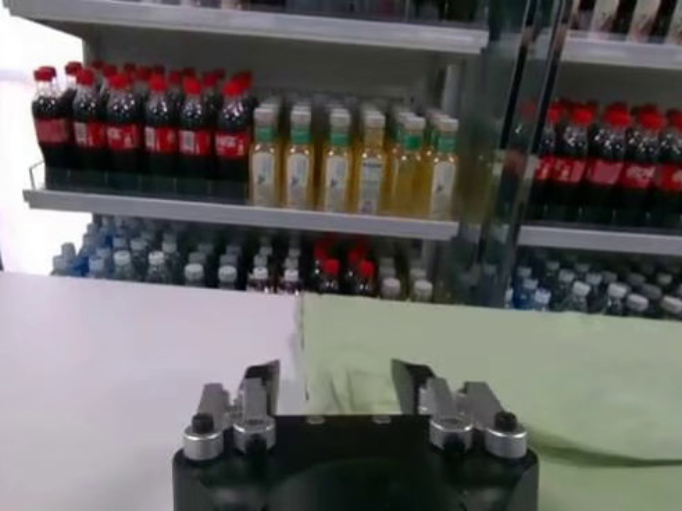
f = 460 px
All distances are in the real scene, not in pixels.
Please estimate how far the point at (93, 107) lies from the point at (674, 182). 116.1 cm
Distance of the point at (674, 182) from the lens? 96.5 cm
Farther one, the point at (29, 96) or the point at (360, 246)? the point at (29, 96)
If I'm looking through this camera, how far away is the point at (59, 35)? 130.5 cm
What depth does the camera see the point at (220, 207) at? 90.9 cm
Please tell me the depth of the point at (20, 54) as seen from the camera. 133.3 cm
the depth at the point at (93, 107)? 85.3 cm
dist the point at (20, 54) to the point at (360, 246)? 120.3 cm
